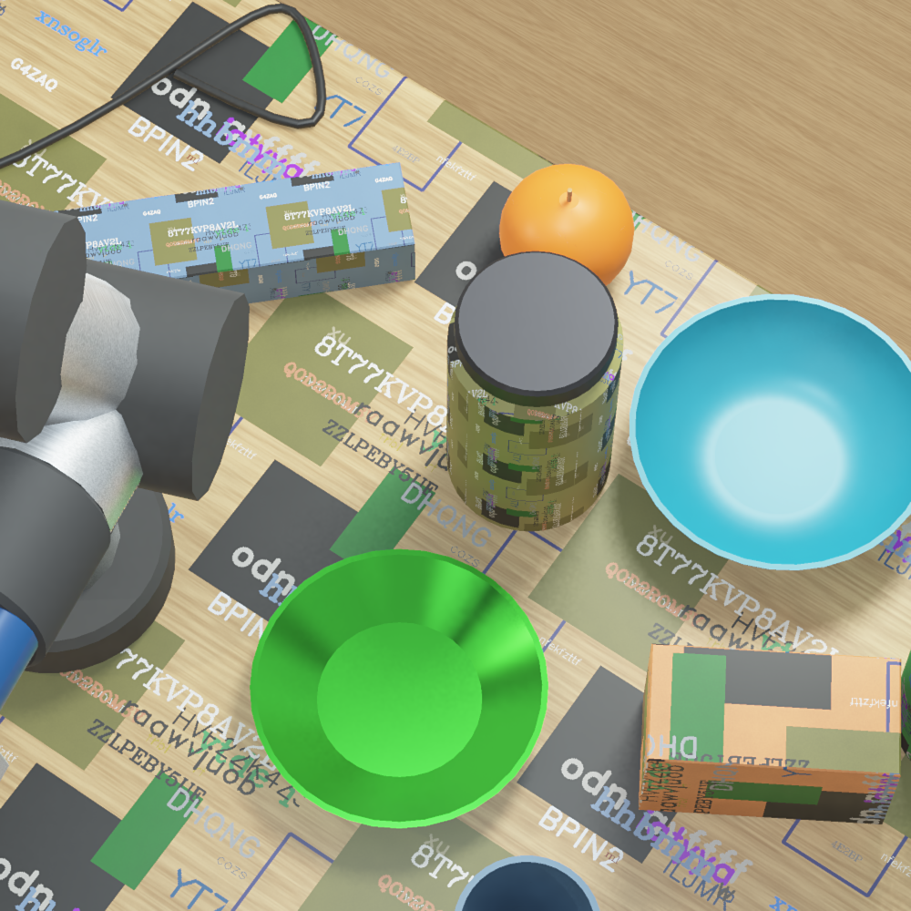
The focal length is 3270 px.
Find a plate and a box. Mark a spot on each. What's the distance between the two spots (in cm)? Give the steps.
Plate: pixel (399, 688), depth ~ 159.9 cm
Box: pixel (770, 733), depth ~ 151.9 cm
Difference in the image plane ~ 17.4 cm
Depth difference = 159.9 - 151.9 = 8.0 cm
Straight-line distance = sqrt(difference in the image plane**2 + depth difference**2) = sqrt(17.4**2 + 8.0**2) = 19.2 cm
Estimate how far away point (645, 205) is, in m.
2.485
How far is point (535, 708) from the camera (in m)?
1.578
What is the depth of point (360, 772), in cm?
157.9
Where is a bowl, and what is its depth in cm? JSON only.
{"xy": [777, 432], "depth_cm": 166.0}
